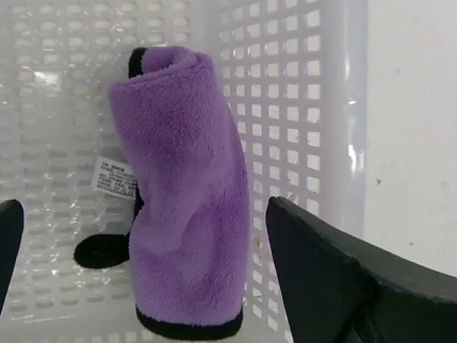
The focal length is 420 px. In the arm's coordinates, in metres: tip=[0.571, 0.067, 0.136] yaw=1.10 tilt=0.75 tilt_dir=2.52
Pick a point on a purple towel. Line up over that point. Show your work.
Purple towel: pixel (175, 124)
Where the gripper would land: (134, 175)
Gap right in the picture ≈ 0.017 m
Gap up in the picture ≈ 0.026 m
Picture right, in the arm's axes = (cos(yaw), sin(yaw)) = (cos(1.10), sin(1.10)) = (0.454, 0.891)
Picture up, in the arm's axes = (-sin(yaw), cos(yaw)) = (-0.891, 0.454)
Move = gap right × picture right + gap up × picture up = 0.017 × (0.454, 0.891) + 0.026 × (-0.891, 0.454) = (-0.015, 0.027) m
Goal = tip + move = (0.571, 0.067) + (-0.015, 0.027) = (0.556, 0.094) m
Distance to move = √((-0.015)² + 0.027²) = 0.031 m
Lined up before the move (within 0.02 m)? 0.031 ≥ 0.02, so no
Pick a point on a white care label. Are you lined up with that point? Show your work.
White care label: pixel (113, 177)
Where the gripper would land: (134, 175)
Gap right in the picture ≈ -0.010 m
Gap up in the picture ≈ -0.012 m
Picture right, in the arm's axes = (cos(yaw), sin(yaw)) = (cos(1.10), sin(1.10)) = (0.454, 0.891)
Picture up, in the arm's axes = (-sin(yaw), cos(yaw)) = (-0.891, 0.454)
Move = gap right × picture right + gap up × picture up = -0.010 × (0.454, 0.891) + (-0.012) × (-0.891, 0.454) = (0.006, -0.014) m
Goal = tip + move = (0.571, 0.067) + (0.006, -0.014) = (0.577, 0.053) m
Distance to move = √(0.006² + (-0.014)²) = 0.015 m
Lined up (within 0.02 m)? 0.015 < 0.02, so yes
